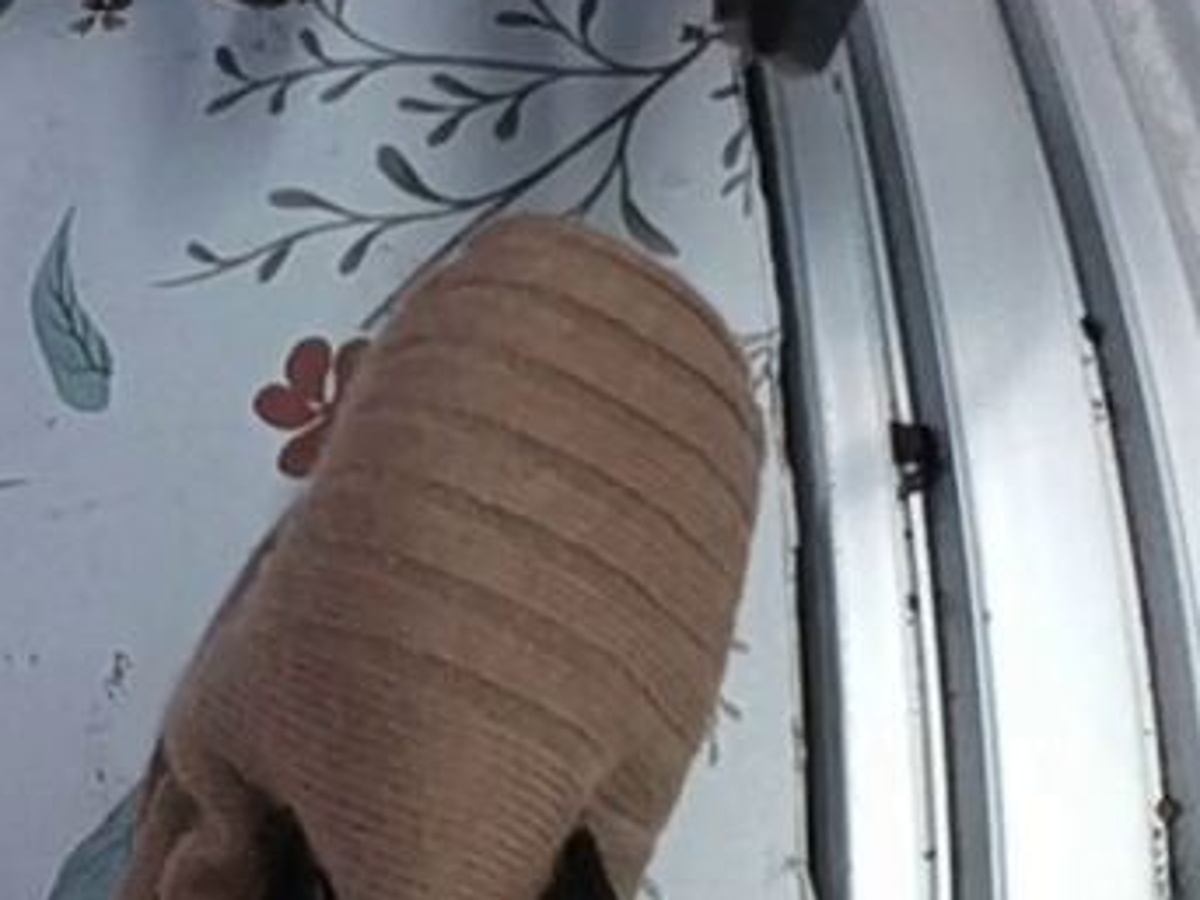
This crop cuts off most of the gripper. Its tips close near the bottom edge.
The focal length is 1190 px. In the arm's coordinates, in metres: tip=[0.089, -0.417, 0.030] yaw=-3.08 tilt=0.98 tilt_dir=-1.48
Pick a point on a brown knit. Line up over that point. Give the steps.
Brown knit: pixel (463, 667)
Spot straight below the gripper: (438, 878)
Error right in the image ≈ 0.003 m
Error up in the image ≈ 0.015 m
Image right, in the arm's axes = (cos(yaw), sin(yaw)) = (cos(-3.08), sin(-3.08)) = (-0.998, -0.062)
Image up, in the arm's axes = (-sin(yaw), cos(yaw)) = (0.062, -0.998)
Move = error right × image right + error up × image up = 0.003 × (-0.998, -0.062) + 0.015 × (0.062, -0.998) = (-0.002, -0.015) m
New position = tip + move = (0.089, -0.417) + (-0.002, -0.015) = (0.087, -0.432) m
Length of the move = √((-0.002)² + (-0.015)²) = 0.015 m
Lined up already (within 0.02 m)? 0.015 < 0.02, so yes
